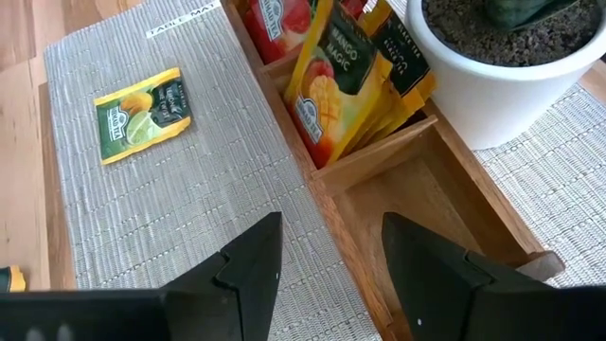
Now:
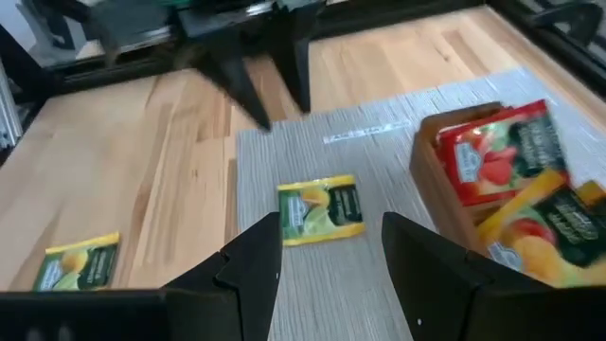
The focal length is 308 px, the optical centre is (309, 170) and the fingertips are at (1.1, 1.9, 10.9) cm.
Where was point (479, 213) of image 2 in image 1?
[283, 68]
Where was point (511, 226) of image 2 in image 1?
[307, 73]
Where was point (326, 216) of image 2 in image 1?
[149, 119]
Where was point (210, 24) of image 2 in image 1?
out of view
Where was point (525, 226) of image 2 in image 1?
[314, 68]
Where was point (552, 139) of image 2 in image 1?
out of view
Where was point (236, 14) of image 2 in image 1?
out of view
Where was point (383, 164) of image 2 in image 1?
[213, 46]
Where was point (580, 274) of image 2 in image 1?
[354, 101]
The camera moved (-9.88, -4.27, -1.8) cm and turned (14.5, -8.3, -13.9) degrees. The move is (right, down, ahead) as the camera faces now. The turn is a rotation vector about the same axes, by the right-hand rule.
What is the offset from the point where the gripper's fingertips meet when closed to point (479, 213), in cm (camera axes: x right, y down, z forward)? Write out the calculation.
Match in image 1: (283, 68)
Lens distortion: small
Without the rotation = (283, 68) rotated by (-14.5, 8.3, 13.9) degrees = (343, 151)
Disparity in x = 343 - 479 = -136 px
Pixels from centre = 343 - 309 = 34 px
Depth = (focal length * move right - pixels from centre * move ahead) / disparity = (308 * (-9.88) - 34 * (-1.8)) / (-136) = (-3043.04 - (-61.2)) / (-136) = -2981.84 / (-136) = 21.9 cm
Right of the camera = (x - centre x) * depth / focal length = (479 - 309) * 21.9 / 308 = 12.1 cm
Down from the camera = (y - centre y) * depth / focal length = (213 - 170) * 21.9 / 308 = 3.1 cm
From the fingertips = (right, down, depth) - fingertips = (12.1, 3.1, 21.9) - (1.1, 1.9, 10.9) = (11.0, 1.2, 11.0) cm
Would the fingertips close on that exact spot? no
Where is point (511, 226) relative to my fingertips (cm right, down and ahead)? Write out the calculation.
Match in image 1: (307, 73)
Lens distortion: small
Without the rotation = (307, 73) rotated by (-14.5, 8.3, 13.9) degrees = (364, 160)
Disparity in x = 364 - 511 = -147 px
Pixels from centre = 364 - 309 = 55 px
Depth = (focal length * move right - pixels from centre * move ahead) / disparity = (308 * (-9.88) - 55 * (-1.8)) / (-147) = (-3043.04 - (-99)) / (-147) = -2944.04 / (-147) = 20.0 cm
Right of the camera ≈ 13.3 cm
Down from the camera ≈ 3.7 cm
From the fingertips = (right, down, depth) - fingertips = (13.3, 3.7, 20.0) - (1.1, 1.9, 10.9) = (12.2, 1.8, 9.1) cm
Would the fingertips close on that exact spot? no
